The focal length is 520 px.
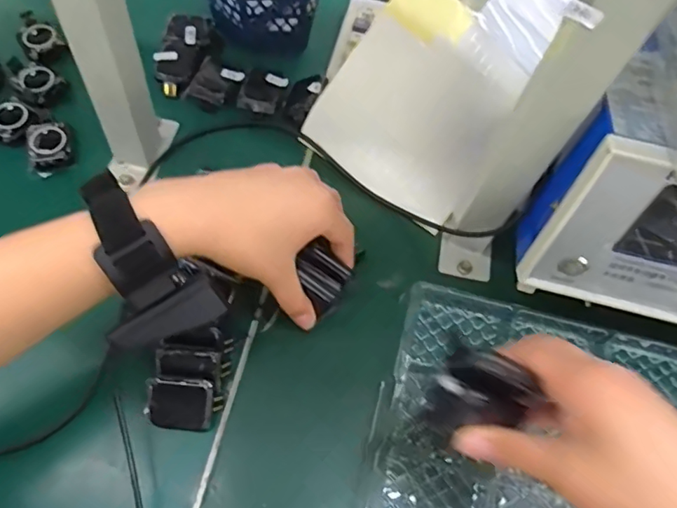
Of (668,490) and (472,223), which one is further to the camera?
(472,223)

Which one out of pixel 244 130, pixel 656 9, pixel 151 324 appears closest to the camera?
pixel 656 9

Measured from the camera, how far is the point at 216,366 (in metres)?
0.344

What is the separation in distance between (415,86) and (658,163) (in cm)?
22.3

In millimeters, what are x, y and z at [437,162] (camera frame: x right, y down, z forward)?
(80, -73, 455)

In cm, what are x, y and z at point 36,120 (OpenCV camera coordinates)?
(-25.6, -11.1, 43.9)

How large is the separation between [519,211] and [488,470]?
0.180 m

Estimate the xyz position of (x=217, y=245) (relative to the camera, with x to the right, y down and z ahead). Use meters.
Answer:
(-0.069, -0.004, 0.293)

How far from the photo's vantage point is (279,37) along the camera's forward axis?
1.655ft

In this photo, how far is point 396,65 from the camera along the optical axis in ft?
1.509

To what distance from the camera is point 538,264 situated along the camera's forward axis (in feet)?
1.158

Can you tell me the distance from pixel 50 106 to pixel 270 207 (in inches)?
10.76

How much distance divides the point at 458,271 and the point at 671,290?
139 millimetres

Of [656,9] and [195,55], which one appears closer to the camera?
[656,9]

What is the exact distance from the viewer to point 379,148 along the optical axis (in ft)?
1.495

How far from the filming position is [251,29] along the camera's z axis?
505 mm

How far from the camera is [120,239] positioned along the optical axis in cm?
26.3

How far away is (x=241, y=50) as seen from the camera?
0.515 m

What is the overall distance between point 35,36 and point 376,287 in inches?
15.23

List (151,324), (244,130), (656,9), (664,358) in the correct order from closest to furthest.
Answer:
(656,9) < (151,324) < (664,358) < (244,130)

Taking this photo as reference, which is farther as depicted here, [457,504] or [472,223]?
[472,223]

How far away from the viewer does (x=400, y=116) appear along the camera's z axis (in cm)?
45.9

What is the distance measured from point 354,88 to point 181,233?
0.240 metres
